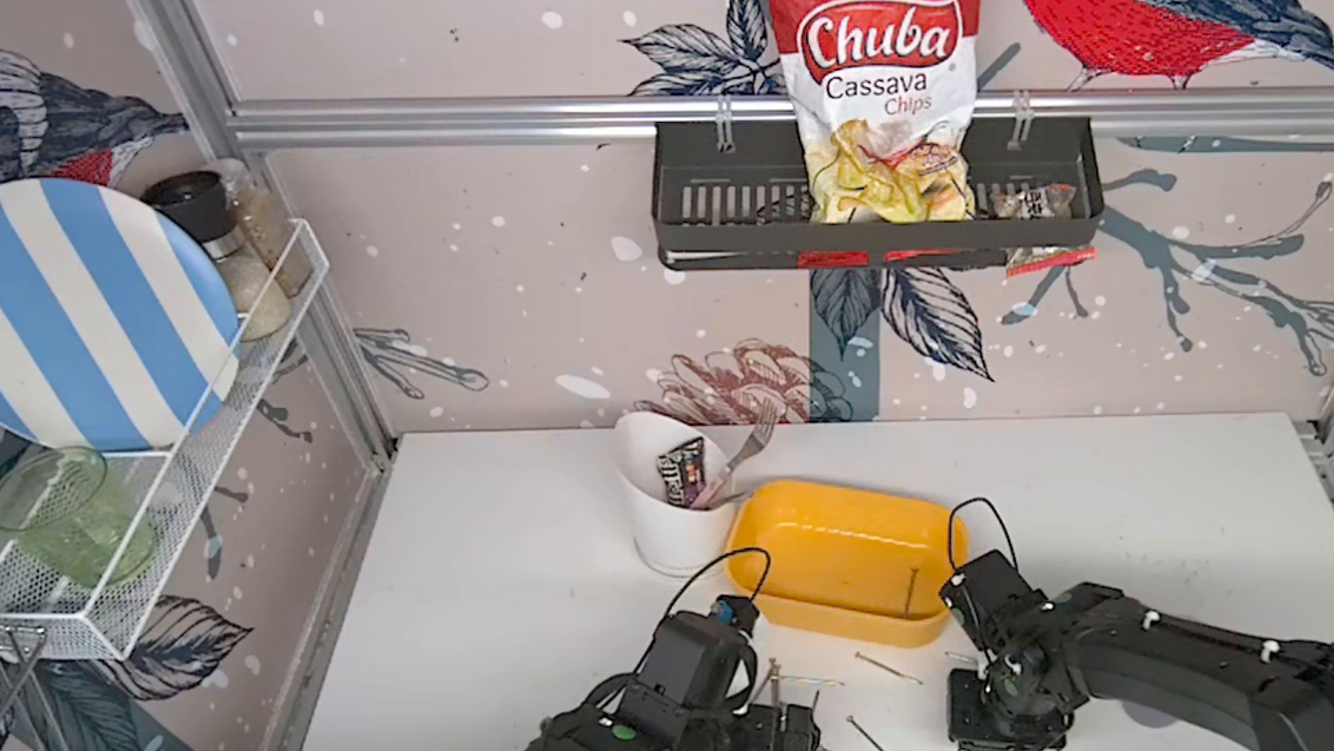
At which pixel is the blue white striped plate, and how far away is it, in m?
(83, 314), 0.742 m
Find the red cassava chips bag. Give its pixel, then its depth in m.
(878, 36), 0.814 m
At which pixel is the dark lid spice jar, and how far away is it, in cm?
(201, 199), 80.9 cm
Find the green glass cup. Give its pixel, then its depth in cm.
(64, 499), 70.3 cm
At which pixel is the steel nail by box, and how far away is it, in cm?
(871, 660), 103.4 cm
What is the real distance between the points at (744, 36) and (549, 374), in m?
0.479
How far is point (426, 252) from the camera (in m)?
1.099
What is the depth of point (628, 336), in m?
1.200
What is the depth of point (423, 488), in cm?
121.8
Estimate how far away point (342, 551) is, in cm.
119.1
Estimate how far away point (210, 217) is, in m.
0.803
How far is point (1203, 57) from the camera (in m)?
0.955
